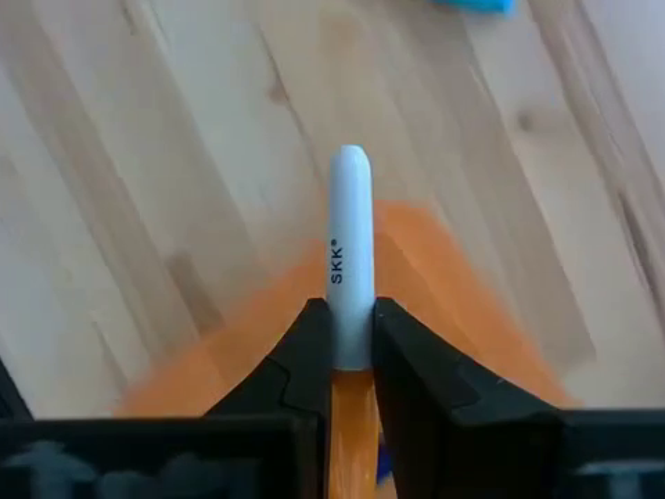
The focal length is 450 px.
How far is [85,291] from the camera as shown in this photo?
216 millimetres

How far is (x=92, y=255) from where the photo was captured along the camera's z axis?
8.42 inches

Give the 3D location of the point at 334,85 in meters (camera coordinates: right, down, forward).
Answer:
(0.001, -0.077, 0.211)

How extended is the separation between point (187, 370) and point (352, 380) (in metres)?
0.147

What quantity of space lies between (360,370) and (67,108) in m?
0.192

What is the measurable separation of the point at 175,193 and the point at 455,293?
0.473 feet

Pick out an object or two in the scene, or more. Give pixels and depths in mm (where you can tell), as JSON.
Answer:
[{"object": "orange bin", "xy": [444, 326]}, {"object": "white marker", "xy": [348, 237], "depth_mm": 104}]

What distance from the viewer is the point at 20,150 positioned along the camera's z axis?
8.14 inches

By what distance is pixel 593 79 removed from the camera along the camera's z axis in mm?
216

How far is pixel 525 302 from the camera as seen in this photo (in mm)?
227

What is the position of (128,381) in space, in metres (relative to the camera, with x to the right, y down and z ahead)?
(-0.103, 0.066, 0.221)

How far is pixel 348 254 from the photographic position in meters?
0.104

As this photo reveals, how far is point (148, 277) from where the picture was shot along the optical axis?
0.217 meters

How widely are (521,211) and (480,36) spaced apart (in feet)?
0.278

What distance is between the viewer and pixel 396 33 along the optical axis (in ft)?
0.689
